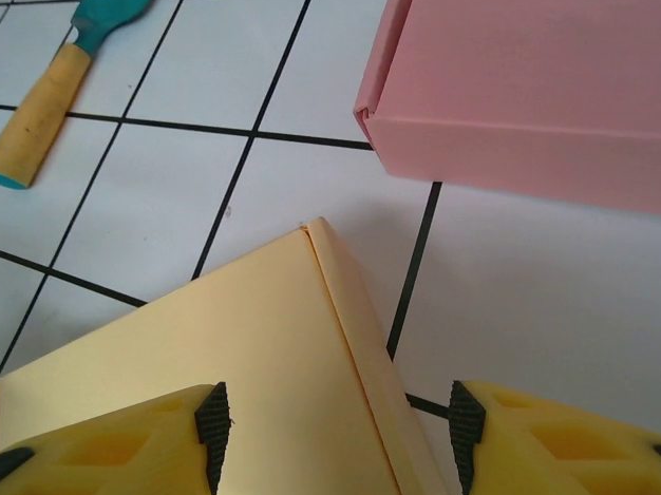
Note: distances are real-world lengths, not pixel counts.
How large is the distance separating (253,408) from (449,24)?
5.73 inches

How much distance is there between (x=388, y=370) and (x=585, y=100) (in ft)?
0.34

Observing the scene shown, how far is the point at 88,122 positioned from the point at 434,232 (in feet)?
0.77

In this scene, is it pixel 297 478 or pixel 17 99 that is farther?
pixel 17 99

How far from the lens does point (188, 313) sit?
143 millimetres

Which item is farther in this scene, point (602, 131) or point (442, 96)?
point (442, 96)

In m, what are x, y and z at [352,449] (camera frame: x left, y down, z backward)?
(-0.006, 0.054, -0.112)

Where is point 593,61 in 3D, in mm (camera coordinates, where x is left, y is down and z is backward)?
(-80, -56, -126)

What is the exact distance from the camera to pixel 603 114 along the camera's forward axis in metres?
0.12

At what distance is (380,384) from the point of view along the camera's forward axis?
118mm

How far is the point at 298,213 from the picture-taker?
0.19m

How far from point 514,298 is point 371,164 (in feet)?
0.27

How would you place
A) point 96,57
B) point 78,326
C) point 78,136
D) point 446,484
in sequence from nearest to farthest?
1. point 446,484
2. point 78,326
3. point 78,136
4. point 96,57

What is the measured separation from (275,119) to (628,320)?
175 mm

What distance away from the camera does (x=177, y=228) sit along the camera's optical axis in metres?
0.21

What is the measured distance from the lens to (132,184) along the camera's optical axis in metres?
0.23

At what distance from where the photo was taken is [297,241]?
0.451ft

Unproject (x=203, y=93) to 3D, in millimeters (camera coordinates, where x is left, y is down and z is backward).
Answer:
(74, -89, -241)

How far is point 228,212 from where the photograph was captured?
20.6cm

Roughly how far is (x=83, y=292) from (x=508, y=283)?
208mm

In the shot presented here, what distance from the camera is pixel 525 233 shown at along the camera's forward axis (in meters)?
0.16

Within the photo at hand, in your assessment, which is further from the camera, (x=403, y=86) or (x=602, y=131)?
(x=403, y=86)

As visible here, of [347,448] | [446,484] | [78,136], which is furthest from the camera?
[78,136]
